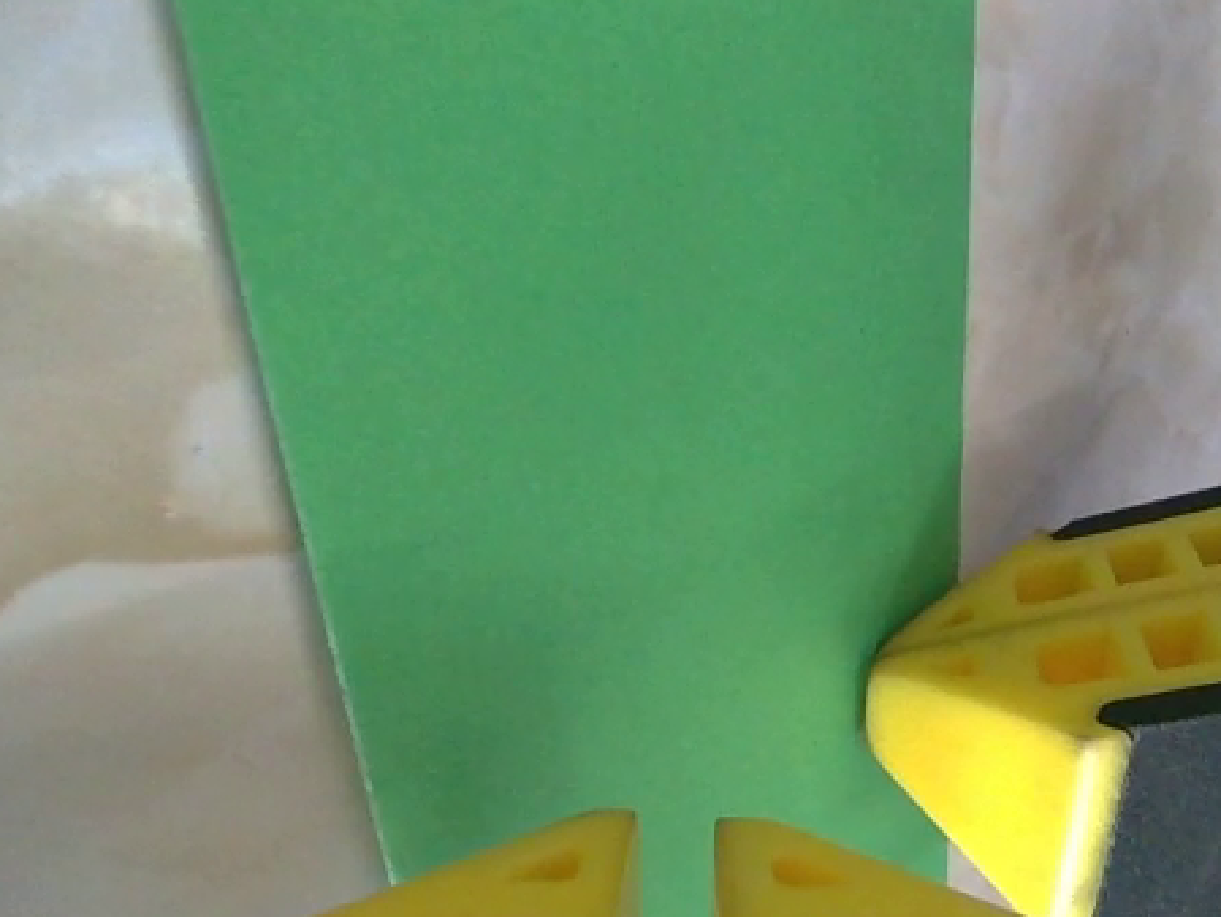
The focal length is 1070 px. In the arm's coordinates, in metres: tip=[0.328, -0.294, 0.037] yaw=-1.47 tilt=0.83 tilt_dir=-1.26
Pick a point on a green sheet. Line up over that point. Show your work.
Green sheet: pixel (592, 199)
Going straight down, the gripper lands at: (523, 774)
Gap right in the image ≈ 0.010 m
Gap up in the image ≈ 0.056 m
Image right, in the arm's axes = (cos(yaw), sin(yaw)) = (cos(-1.47), sin(-1.47)) = (0.101, -0.995)
Image up, in the arm's axes = (-sin(yaw), cos(yaw)) = (0.995, 0.101)
Move = gap right × image right + gap up × image up = 0.010 × (0.101, -0.995) + 0.056 × (0.995, 0.101) = (0.057, -0.004) m
New position = tip + move = (0.328, -0.294) + (0.057, -0.004) = (0.385, -0.298) m
Distance to move = √(0.057² + (-0.004)²) = 0.057 m
Lined up before the move (within 0.02 m)? 0.057 ≥ 0.02, so no
